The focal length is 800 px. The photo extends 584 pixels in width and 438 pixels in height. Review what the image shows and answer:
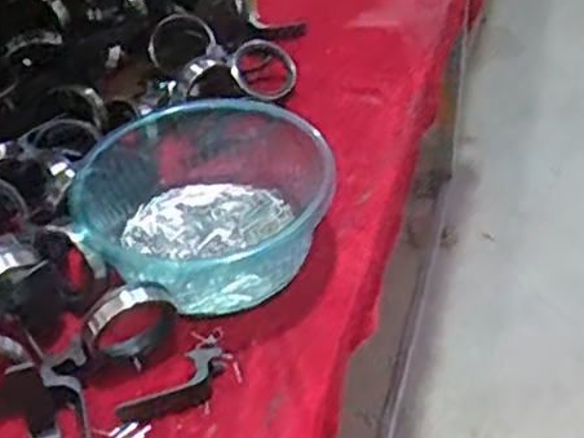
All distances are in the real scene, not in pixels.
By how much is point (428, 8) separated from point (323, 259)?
516 millimetres

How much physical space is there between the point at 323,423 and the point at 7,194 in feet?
1.21

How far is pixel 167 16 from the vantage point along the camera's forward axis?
36.84 inches

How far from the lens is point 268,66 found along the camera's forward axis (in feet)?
3.31

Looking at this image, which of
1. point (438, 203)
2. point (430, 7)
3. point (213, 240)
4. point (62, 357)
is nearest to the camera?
point (62, 357)

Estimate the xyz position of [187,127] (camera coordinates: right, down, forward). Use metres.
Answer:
(-0.106, -0.094, 0.814)

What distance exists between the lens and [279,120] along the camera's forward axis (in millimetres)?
763

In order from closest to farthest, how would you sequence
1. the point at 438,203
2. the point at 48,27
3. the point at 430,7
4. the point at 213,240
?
1. the point at 213,240
2. the point at 48,27
3. the point at 430,7
4. the point at 438,203

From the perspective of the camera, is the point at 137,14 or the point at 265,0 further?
the point at 265,0

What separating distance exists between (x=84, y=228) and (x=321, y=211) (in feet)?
0.65

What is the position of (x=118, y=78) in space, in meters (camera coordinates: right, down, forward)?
(-0.201, -0.163, 0.926)

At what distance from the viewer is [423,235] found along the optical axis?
2.02 metres

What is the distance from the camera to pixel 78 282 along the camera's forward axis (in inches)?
27.62

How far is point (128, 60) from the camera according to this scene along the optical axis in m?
0.92

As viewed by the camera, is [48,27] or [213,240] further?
[48,27]

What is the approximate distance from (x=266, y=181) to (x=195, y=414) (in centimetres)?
27.6

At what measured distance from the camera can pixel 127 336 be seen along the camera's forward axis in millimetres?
635

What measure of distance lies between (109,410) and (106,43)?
475 millimetres

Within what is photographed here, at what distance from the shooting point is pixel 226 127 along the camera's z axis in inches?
31.53

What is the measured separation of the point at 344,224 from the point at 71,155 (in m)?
0.26

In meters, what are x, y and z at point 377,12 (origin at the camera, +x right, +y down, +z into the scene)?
(0.134, -0.323, 1.242)

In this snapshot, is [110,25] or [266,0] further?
[266,0]

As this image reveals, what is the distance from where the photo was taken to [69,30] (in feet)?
2.99
